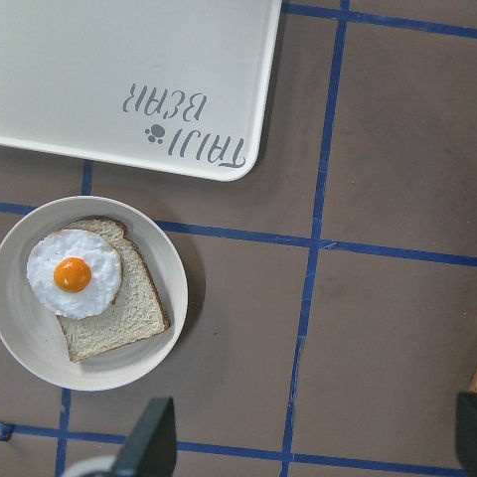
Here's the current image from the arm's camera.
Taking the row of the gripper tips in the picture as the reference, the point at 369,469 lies below it.
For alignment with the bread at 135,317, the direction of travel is left.
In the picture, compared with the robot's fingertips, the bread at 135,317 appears higher.
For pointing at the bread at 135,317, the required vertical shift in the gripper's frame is down.
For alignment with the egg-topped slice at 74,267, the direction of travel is left.
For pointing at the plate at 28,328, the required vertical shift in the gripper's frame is down.
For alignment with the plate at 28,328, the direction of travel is left.
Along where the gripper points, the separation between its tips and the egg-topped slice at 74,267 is 29.8 cm.
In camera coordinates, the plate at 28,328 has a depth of 48.1 cm.
